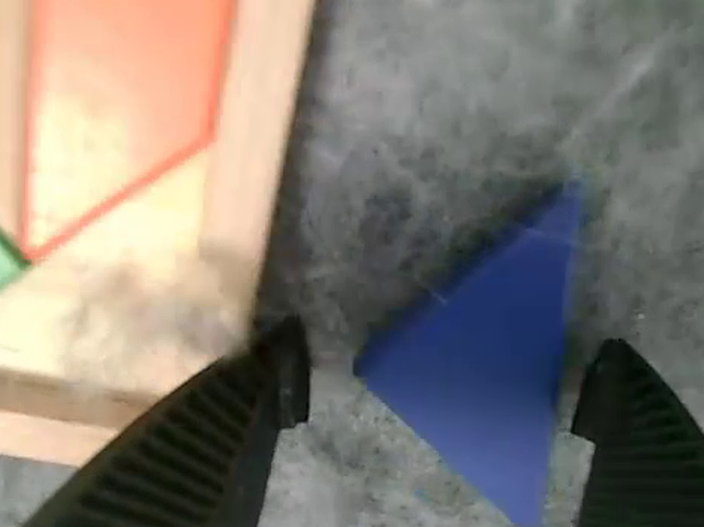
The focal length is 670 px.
| point-to-point distance the blue triangle at column 486, row 372–the grey felt counter at column 643, row 56 | 0.058 metres. |
| the square wooden tray at column 276, row 86 depth value | 0.096 metres. |
| foreground pick, the spot at column 150, row 378 vs the spot at column 65, row 24 | The spot at column 65, row 24. |
| the blue triangle at column 486, row 372 depth estimate | 0.119 metres. |
